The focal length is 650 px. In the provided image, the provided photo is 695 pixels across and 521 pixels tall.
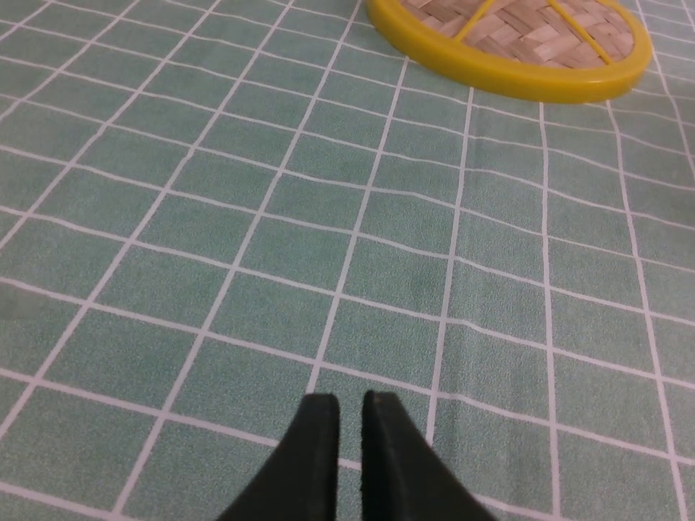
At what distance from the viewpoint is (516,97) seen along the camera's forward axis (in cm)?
44.2

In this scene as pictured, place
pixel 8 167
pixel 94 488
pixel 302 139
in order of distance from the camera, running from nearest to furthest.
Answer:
pixel 94 488 → pixel 8 167 → pixel 302 139

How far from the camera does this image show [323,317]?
28.0 cm

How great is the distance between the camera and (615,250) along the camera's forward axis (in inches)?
13.64

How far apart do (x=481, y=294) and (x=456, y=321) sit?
0.077 feet

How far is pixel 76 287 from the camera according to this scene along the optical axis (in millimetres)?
268

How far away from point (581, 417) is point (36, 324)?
0.718ft

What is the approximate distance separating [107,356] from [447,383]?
13.4 cm

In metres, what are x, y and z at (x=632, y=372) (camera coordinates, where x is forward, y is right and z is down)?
(0.287, 0.123, 0.048)

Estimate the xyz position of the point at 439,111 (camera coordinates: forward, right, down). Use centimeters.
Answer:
(41.6, 5.8, -9.4)

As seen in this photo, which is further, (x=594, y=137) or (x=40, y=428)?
(x=594, y=137)

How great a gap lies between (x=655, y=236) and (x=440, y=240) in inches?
4.89

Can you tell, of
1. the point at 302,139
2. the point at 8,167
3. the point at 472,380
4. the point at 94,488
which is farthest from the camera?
the point at 302,139

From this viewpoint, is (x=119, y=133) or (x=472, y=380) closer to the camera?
(x=472, y=380)

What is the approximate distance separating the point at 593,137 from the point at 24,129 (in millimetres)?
335

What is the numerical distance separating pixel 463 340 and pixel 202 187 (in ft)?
0.49

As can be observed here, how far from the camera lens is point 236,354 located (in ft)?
0.85

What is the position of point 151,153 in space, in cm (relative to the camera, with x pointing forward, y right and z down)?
(34.0, -10.2, -5.6)

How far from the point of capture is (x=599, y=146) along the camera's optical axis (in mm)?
417

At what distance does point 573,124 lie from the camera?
431mm

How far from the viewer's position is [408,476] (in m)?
0.09

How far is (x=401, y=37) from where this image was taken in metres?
0.46

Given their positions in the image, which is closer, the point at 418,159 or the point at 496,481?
the point at 496,481
